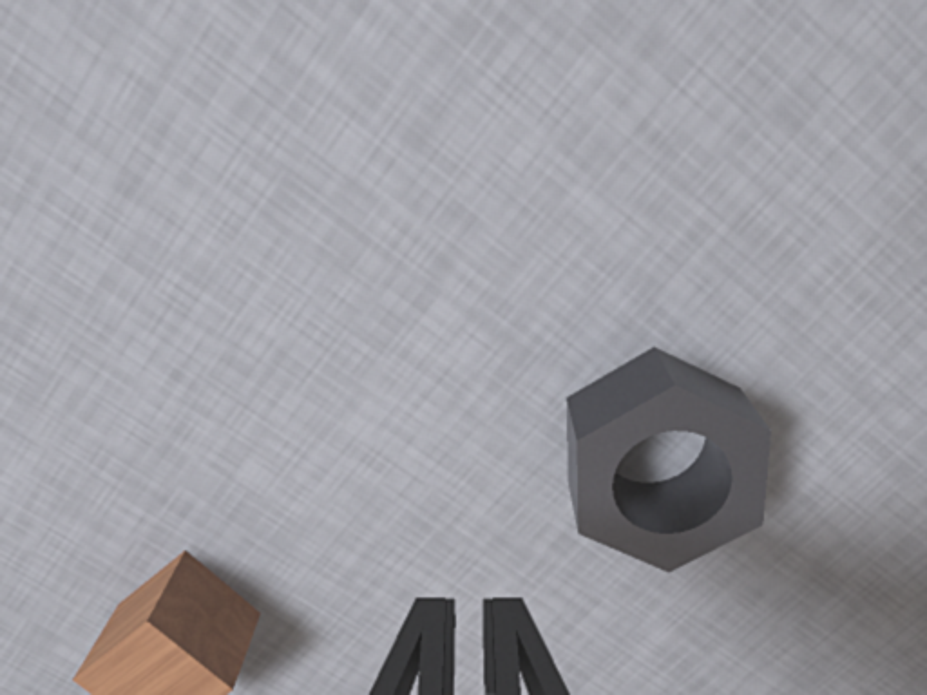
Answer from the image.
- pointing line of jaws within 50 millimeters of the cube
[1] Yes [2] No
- [2]
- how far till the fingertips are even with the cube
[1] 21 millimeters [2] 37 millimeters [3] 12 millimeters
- [2]
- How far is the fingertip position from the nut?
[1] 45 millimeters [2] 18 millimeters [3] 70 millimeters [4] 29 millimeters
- [3]
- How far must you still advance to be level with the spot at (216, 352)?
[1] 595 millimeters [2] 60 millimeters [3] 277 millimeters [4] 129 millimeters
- [2]
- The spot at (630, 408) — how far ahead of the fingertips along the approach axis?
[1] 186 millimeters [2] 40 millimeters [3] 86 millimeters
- [2]
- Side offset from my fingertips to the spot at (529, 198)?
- 12 millimeters right
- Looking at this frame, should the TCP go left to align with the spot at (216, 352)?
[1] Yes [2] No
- [1]
